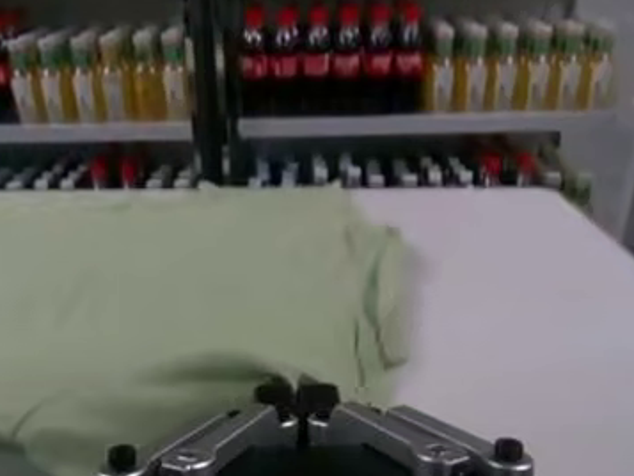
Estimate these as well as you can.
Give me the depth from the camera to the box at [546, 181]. The camera can't see the box from here.
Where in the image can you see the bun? I can't see the bun here.
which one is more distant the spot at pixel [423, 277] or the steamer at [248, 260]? I can't spot any steamer.
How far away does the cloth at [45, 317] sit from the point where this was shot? Approx. 442 mm
